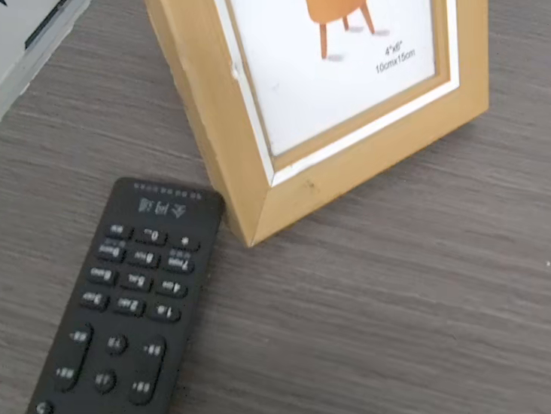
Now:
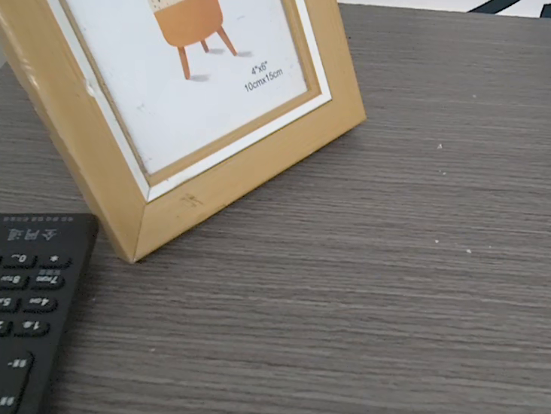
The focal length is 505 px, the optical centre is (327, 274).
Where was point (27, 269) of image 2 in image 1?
[158, 247]
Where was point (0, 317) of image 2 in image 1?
[134, 295]
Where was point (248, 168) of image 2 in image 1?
[369, 158]
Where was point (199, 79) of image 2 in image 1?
[335, 59]
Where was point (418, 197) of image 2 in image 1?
[533, 209]
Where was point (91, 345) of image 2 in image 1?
[207, 326]
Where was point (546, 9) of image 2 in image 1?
out of view
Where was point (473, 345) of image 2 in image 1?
out of view
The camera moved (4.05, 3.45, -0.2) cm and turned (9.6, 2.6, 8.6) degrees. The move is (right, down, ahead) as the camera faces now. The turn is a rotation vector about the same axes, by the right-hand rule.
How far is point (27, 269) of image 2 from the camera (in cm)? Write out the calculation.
In image 1: (158, 247)
Lens distortion: small
With the camera's turn undone = (158, 247) rotated by (-9.6, -2.6, -8.6) degrees = (135, 360)
Shift in x = 135 - 27 = 108 px
Pixels from centre = 135 - 327 = -192 px
Depth = (focal length * move right - pixels from centre * move ahead) / shift = (505 * 4.05 - (-192) * (-0.2)) / 108 = (2045.25 - 38.4) / 108 = 2006.85 / 108 = 18.6 cm
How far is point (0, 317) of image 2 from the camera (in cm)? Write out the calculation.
In image 1: (134, 295)
Lens distortion: small
With the camera's turn undone = (134, 295) rotated by (-9.6, -2.6, -8.6) degrees = (114, 414)
Shift in x = 114 - 0 = 114 px
Pixels from centre = 114 - 327 = -213 px
Depth = (focal length * move right - pixels from centre * move ahead) / shift = (505 * 4.05 - (-213) * (-0.2)) / 114 = (2045.25 - 42.6) / 114 = 2002.65 / 114 = 17.6 cm
